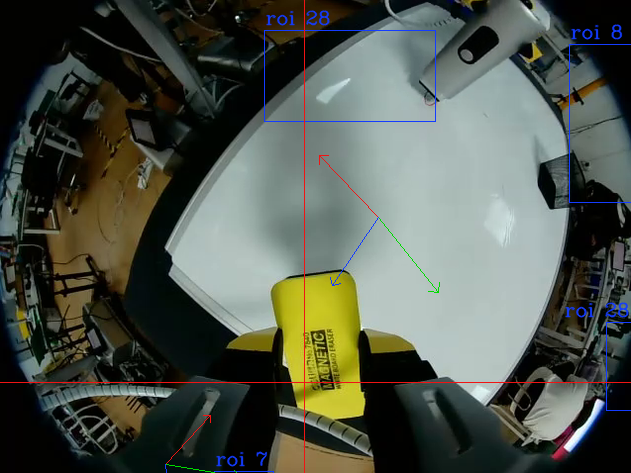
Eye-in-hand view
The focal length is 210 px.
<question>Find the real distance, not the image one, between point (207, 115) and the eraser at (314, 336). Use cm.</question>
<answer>96.1cm or so.</answer>
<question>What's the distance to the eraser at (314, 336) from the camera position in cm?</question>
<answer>Roughly 10.0cm from the viewpoint.</answer>
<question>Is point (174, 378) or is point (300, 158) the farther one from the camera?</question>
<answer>Point (174, 378).</answer>
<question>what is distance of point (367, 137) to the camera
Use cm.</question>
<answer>Its depth is about 20.6cm.</answer>
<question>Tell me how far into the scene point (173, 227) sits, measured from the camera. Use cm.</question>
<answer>Depth: 20.9cm.</answer>
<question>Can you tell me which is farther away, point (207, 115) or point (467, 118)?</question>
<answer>Point (207, 115) is the farther one.</answer>
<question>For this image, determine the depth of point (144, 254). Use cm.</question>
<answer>It's 21.0cm away.</answer>
